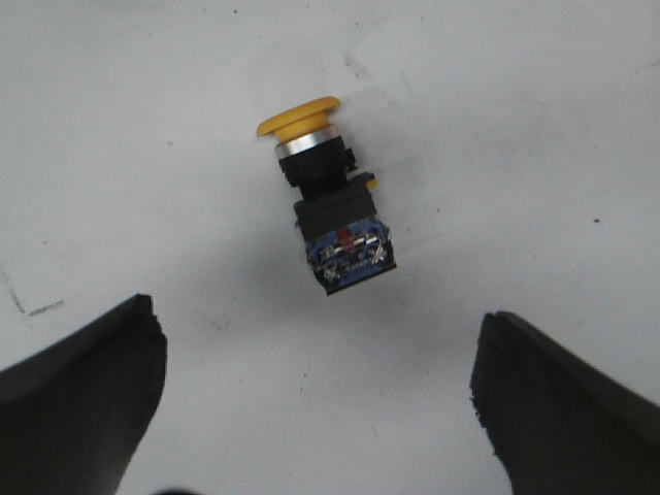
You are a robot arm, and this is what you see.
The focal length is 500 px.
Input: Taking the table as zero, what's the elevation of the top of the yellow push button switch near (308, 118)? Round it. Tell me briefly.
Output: It reaches 3 centimetres.
